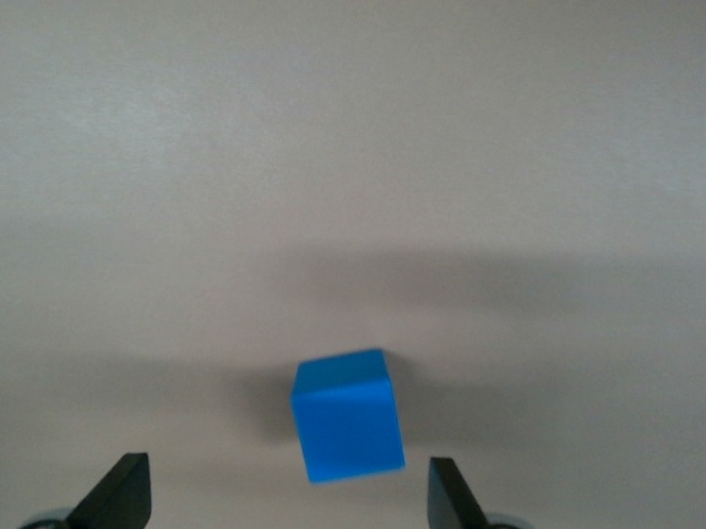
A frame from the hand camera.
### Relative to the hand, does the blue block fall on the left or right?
right

